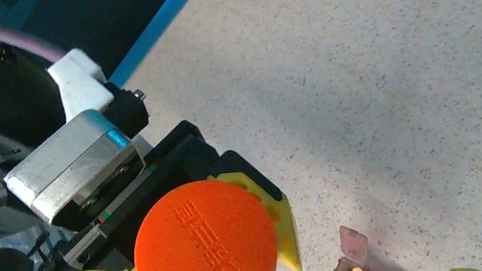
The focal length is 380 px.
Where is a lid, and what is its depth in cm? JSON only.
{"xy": [206, 243], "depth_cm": 12.9}
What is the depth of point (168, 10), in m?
0.720
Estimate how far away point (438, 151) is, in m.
0.370
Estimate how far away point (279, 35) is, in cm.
54.2
